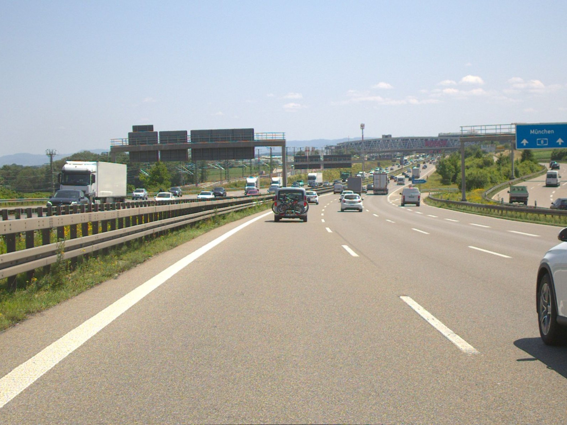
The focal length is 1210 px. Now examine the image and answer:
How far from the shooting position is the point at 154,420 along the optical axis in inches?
325

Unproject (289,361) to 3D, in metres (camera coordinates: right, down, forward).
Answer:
(0.05, 1.36, 11.11)

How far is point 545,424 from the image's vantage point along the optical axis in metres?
8.16

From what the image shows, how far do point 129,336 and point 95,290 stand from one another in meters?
5.94

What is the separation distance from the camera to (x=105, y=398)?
29.7 feet

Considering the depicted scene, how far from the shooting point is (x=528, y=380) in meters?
10.2

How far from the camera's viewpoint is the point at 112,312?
15304 mm

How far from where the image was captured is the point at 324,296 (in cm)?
1839

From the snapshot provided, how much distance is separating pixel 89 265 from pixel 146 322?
926cm

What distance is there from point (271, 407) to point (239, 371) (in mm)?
1785

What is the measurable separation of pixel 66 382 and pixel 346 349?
131 inches

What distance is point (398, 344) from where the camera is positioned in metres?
12.5

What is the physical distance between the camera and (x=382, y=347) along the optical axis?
12274 millimetres

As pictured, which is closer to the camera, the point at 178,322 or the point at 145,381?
the point at 145,381

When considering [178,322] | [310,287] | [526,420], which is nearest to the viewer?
[526,420]

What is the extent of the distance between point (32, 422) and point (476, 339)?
6.25 m

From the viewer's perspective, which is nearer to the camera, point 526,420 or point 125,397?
point 526,420

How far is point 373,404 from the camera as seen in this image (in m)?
9.04

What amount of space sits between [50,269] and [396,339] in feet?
22.3

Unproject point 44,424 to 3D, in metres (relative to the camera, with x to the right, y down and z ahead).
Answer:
(-1.59, 1.40, 8.06)

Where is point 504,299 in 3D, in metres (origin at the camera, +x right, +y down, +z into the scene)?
(3.31, 1.30, 18.22)

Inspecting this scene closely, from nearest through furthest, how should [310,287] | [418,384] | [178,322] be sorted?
1. [418,384]
2. [178,322]
3. [310,287]

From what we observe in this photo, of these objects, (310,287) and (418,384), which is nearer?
(418,384)
